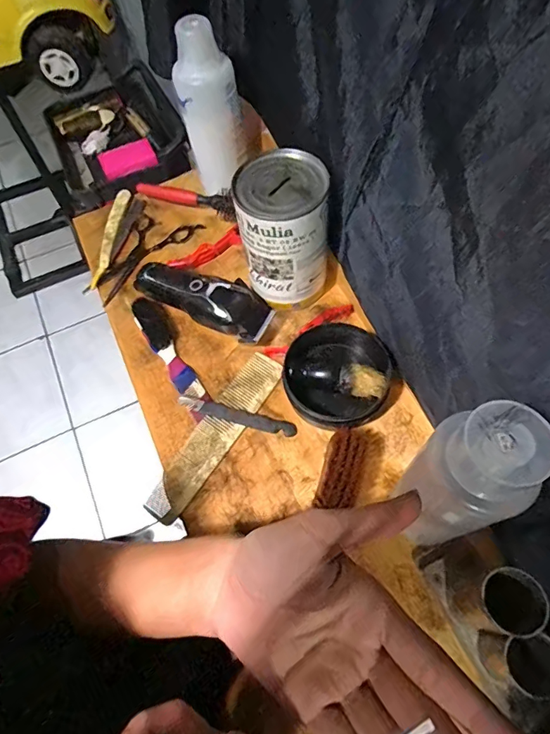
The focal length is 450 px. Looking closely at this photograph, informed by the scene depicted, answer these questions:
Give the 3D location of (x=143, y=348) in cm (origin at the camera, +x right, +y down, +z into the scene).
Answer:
(-14.3, -2.0, 48.3)

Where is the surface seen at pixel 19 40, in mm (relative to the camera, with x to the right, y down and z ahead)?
(-706, -900, 1226)

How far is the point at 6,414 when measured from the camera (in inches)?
60.75

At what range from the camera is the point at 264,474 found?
41.9cm

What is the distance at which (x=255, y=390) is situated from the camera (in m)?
0.451

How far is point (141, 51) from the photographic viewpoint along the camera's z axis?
3.621ft

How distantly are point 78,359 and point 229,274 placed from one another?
122.9 centimetres

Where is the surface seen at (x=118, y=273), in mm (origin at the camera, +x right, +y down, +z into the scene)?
(-188, -112, 535)

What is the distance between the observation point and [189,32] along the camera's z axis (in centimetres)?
42.0

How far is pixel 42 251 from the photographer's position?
1.818 meters

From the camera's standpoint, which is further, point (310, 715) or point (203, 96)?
point (203, 96)

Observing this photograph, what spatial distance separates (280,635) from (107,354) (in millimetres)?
1497

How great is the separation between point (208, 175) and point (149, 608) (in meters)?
0.507

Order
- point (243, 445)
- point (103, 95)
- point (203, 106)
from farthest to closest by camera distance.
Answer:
1. point (103, 95)
2. point (203, 106)
3. point (243, 445)

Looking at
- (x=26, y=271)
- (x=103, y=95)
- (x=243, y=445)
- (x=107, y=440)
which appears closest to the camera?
(x=243, y=445)

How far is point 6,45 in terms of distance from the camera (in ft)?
3.987

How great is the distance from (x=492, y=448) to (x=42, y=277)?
180.2cm

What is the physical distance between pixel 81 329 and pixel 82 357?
102mm

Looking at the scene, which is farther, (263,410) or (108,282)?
(108,282)

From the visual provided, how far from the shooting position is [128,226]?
0.566 metres

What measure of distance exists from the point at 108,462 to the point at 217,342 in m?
1.234

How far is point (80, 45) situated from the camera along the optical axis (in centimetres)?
120.4

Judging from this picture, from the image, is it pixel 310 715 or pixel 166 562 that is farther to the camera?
pixel 166 562
